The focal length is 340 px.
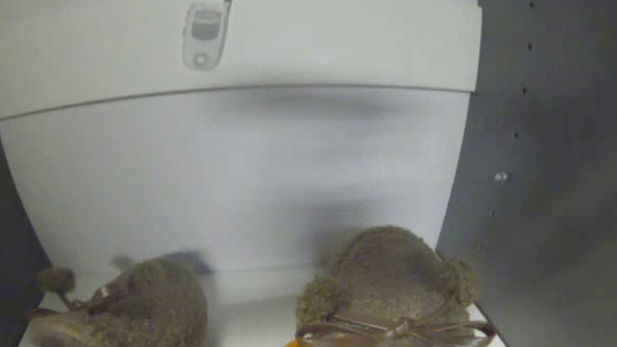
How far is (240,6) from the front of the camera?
184mm

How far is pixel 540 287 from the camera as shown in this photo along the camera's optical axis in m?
0.162

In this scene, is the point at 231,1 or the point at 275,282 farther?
the point at 275,282

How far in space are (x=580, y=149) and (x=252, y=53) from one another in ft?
0.645

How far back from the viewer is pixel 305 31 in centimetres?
19.6

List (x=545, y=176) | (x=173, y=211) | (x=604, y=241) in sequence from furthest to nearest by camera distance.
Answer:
(x=173, y=211)
(x=545, y=176)
(x=604, y=241)

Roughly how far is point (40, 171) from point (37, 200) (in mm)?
30

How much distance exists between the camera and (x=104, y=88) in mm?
191

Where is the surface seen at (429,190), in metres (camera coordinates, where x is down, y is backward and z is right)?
(0.015, -0.267, 0.099)

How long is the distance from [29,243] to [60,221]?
3.8cm

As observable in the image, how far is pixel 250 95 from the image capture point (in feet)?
0.693

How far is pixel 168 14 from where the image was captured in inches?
6.99

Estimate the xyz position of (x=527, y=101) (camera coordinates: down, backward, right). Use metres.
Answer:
(-0.053, -0.171, 0.130)

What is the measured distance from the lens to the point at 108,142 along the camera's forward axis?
0.208m

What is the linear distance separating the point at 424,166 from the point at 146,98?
0.680 feet

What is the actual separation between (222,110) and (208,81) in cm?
2.4

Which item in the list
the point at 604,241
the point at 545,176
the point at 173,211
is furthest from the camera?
the point at 173,211

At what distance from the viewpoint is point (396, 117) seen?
0.761 feet

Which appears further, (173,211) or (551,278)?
(173,211)

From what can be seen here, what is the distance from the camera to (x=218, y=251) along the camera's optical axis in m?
0.264

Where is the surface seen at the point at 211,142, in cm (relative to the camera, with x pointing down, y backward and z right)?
(-2.4, -22.2, -6.5)

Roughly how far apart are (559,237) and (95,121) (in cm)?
30.0

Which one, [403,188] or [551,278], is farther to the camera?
[403,188]
